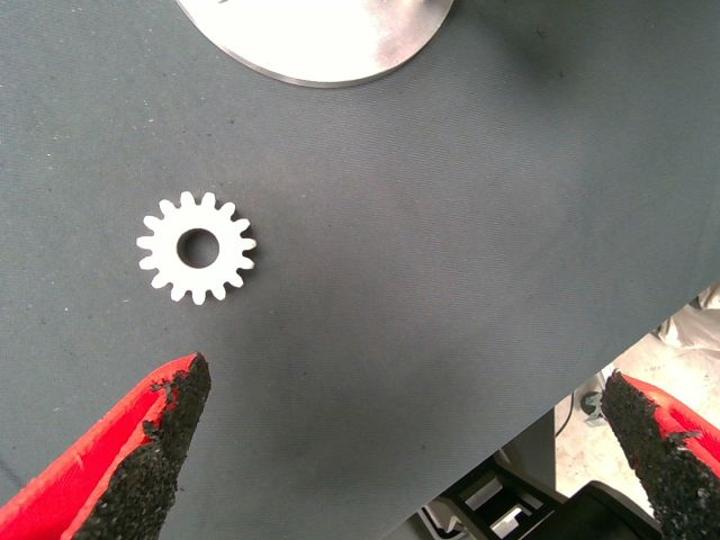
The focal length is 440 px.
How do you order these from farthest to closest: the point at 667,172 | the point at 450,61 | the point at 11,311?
the point at 667,172, the point at 450,61, the point at 11,311

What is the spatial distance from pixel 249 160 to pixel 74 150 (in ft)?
0.21

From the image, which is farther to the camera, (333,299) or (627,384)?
(333,299)

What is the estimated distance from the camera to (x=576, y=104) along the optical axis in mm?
229

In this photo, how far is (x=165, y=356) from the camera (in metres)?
0.18

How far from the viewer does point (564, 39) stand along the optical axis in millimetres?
225

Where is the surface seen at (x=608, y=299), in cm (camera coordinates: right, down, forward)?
(13.4, 1.4, 24.2)

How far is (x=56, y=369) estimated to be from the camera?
0.558ft

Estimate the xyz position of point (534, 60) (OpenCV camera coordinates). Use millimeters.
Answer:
(85, -109, 221)

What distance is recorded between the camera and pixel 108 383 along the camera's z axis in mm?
175

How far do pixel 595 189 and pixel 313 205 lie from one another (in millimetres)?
154

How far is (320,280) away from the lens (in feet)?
0.65

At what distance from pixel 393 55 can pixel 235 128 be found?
3.01 inches

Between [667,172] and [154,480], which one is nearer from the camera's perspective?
[154,480]

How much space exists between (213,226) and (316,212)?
49mm

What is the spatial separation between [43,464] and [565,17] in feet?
1.03

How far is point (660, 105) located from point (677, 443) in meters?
0.24

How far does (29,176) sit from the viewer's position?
164 mm

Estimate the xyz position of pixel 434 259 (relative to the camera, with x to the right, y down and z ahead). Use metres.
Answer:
(0.032, -0.008, 0.212)

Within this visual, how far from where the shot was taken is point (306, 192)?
7.61 inches

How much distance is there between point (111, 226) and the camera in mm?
173

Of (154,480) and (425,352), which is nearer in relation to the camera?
(154,480)

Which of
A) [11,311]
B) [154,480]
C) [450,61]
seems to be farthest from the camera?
[450,61]
